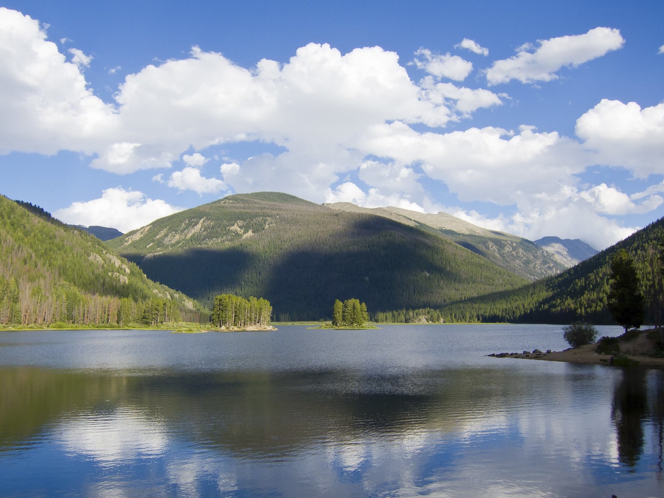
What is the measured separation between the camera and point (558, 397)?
51703 millimetres

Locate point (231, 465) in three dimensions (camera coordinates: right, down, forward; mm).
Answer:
(-5407, 11643, 28634)

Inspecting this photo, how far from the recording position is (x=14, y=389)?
2130 inches

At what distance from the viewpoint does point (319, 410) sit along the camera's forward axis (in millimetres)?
44125

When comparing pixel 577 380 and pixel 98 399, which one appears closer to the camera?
pixel 98 399

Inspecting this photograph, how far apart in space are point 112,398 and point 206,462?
83.2ft

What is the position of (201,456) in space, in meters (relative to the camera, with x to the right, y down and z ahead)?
(-7.45, 11.82, 30.29)

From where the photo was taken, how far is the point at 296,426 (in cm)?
3784

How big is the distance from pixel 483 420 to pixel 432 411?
474cm

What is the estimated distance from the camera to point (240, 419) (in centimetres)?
4030

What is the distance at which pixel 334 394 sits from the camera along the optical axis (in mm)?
53179

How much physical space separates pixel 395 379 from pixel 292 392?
17101 millimetres

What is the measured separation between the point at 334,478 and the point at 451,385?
36573 millimetres

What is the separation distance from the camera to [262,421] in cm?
3957

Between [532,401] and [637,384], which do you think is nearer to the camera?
[532,401]

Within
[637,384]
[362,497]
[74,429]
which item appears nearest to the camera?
[362,497]

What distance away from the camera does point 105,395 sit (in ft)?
169

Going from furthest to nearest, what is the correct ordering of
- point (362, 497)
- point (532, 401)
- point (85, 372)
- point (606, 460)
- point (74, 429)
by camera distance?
point (85, 372)
point (532, 401)
point (74, 429)
point (606, 460)
point (362, 497)

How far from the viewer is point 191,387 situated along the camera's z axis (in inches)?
2283

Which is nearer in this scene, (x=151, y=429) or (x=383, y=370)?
(x=151, y=429)

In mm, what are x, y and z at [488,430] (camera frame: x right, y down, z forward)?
(10915, 12695, 37266)

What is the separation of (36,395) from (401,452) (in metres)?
37.9

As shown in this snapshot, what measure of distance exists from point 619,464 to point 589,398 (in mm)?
23776
